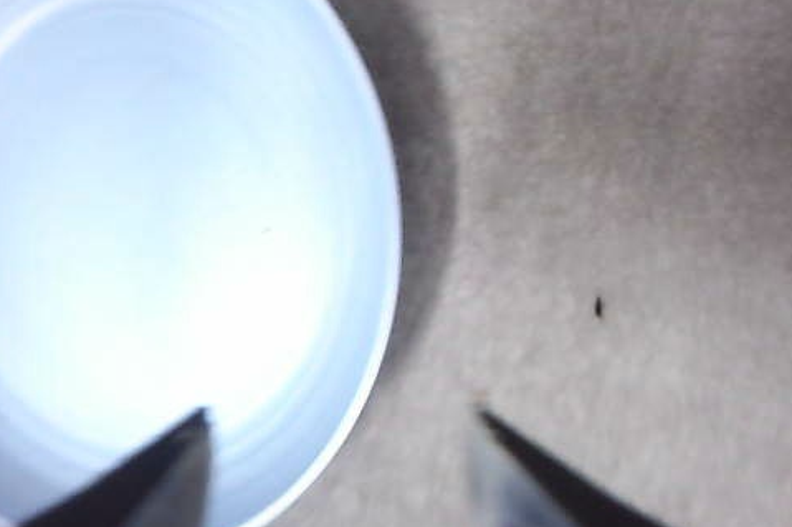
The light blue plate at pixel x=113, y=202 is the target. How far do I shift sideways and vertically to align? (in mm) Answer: 75 millimetres to the left and 8 millimetres up.
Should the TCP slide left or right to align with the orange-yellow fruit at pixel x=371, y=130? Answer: I don't see an orange-yellow fruit.
